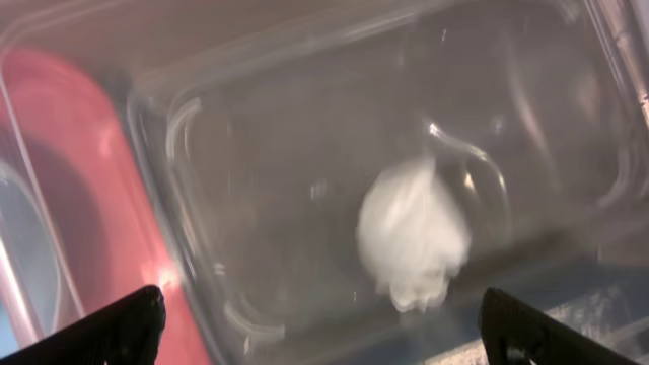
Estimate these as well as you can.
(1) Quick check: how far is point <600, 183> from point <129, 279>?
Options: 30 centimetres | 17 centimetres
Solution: 30 centimetres
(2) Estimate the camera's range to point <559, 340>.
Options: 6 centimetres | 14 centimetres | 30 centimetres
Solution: 6 centimetres
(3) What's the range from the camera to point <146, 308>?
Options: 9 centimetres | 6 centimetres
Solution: 9 centimetres
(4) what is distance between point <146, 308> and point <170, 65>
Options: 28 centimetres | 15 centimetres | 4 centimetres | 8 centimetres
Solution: 15 centimetres
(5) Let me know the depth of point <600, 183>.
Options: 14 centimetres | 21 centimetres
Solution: 21 centimetres
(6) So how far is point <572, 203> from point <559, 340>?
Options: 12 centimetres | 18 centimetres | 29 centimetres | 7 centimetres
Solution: 18 centimetres
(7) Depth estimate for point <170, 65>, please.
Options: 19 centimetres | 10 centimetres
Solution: 19 centimetres
